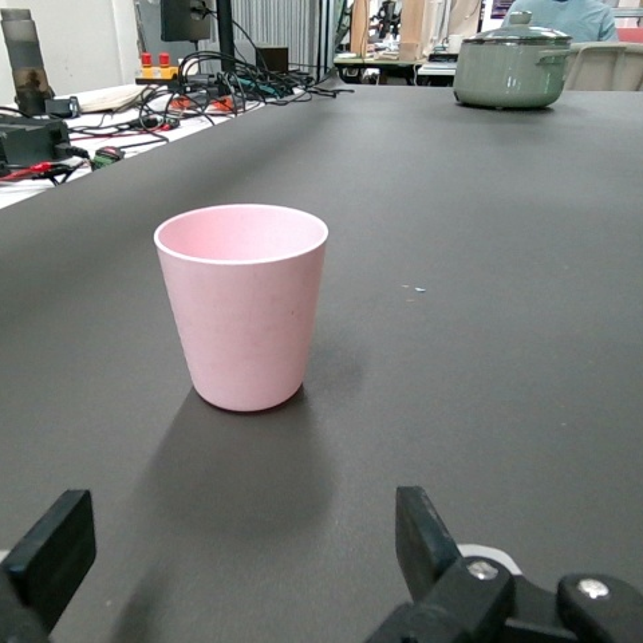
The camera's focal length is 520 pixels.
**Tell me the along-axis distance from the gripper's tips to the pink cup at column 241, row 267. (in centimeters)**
4.1 cm

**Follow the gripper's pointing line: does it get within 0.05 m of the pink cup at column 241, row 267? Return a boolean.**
false

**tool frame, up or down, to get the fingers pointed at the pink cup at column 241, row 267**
up

